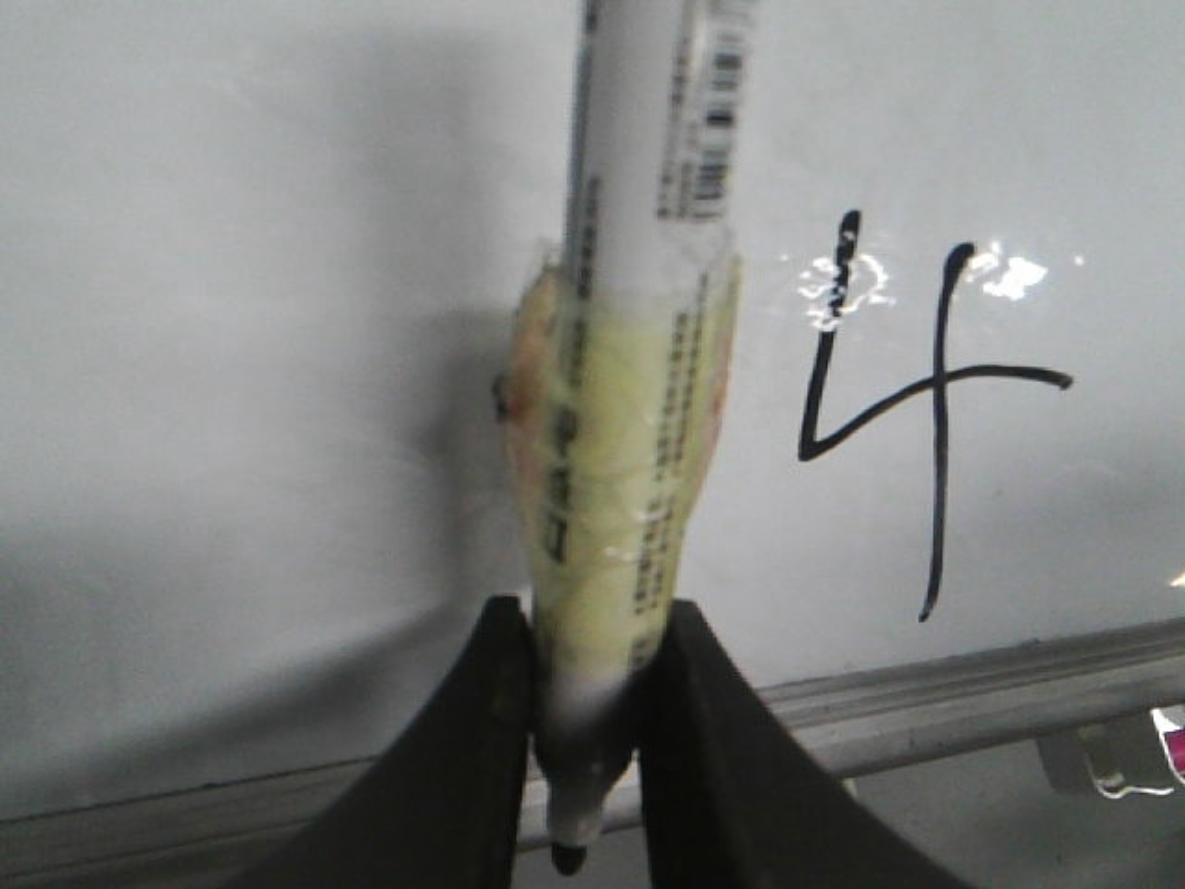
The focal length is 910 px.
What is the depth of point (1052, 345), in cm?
15.7
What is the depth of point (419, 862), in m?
0.063
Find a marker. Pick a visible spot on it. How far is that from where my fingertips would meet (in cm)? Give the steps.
Where the fingertips would meet: at (590, 667), depth ≈ 11.6 cm
Marker: at (623, 338), depth ≈ 8.3 cm
Ahead = object depth - fingertip depth = 8.3 - 11.6 = -3.3 cm
Right of the fingertips ≈ 0.3 cm
Down from the fingertips ≈ -3.9 cm
Distance = √(ahead² + right² + down²) = √((-3.3)² + 0.3² + (-3.9)²) = 5.1 cm
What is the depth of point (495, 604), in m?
0.109
